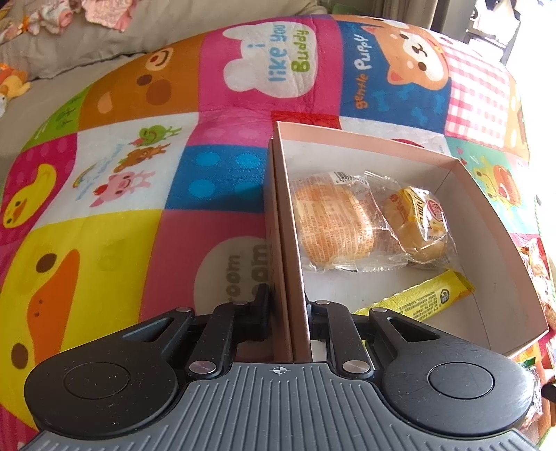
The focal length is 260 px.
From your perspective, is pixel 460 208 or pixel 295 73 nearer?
pixel 460 208

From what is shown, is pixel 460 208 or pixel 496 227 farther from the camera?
pixel 460 208

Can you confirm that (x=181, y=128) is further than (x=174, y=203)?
Yes

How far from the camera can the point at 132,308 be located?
0.139 m

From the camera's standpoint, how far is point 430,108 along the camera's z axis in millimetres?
339

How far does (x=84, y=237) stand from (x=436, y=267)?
0.298m

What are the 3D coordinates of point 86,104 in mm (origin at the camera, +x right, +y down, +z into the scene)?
(-300, -190, 273)

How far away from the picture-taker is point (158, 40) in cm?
67.3

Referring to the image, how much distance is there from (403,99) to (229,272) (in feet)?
1.170

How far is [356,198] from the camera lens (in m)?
0.183

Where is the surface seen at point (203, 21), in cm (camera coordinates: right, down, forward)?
(-27.7, -72.5, 65.2)

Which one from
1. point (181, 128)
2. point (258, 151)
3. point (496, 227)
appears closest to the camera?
point (496, 227)

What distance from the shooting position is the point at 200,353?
0.065m

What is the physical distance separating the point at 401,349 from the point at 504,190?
1.566 ft

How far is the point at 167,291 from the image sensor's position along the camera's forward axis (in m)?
0.153

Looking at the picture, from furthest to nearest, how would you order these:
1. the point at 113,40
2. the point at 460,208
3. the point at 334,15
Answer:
the point at 113,40 > the point at 334,15 > the point at 460,208

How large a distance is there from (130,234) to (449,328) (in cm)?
25.9

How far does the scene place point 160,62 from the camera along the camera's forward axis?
0.277 metres

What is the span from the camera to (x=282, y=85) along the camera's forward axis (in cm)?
31.3

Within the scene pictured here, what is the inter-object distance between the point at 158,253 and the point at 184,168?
0.325 feet

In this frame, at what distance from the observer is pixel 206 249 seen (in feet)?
0.585

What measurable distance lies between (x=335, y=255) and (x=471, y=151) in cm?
39.9

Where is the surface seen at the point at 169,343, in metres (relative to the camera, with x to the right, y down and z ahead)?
(-0.035, 0.035, 0.068)
